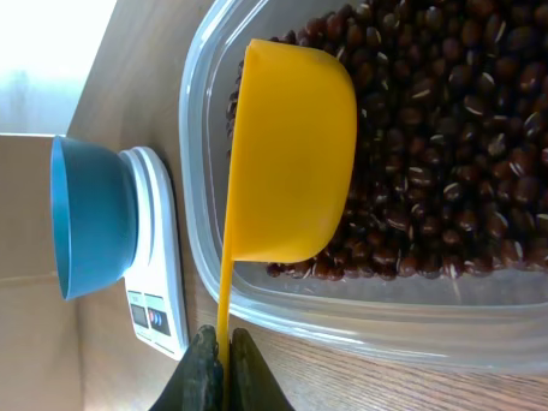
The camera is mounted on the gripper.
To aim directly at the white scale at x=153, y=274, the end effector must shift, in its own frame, down.
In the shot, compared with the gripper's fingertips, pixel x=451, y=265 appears higher.
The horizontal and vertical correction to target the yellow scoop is 17 mm right and 52 mm up.
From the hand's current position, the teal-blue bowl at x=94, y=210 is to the left.
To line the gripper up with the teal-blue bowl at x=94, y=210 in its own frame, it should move 119 mm left and 76 mm down.
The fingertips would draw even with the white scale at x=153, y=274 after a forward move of 252 mm.
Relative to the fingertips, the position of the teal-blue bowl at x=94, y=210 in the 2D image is higher.
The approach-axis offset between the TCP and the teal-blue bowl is 235 mm.
